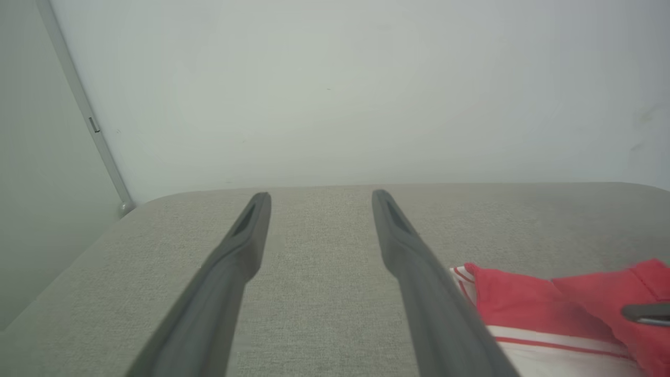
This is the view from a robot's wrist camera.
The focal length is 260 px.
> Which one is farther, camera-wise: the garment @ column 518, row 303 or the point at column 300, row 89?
The point at column 300, row 89
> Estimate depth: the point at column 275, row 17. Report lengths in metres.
0.514 m
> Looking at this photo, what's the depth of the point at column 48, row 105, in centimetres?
48.8 cm
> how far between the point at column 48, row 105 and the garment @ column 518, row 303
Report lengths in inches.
32.8 in
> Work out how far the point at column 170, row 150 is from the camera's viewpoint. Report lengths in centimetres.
65.1 cm
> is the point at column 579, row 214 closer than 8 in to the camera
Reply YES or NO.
NO
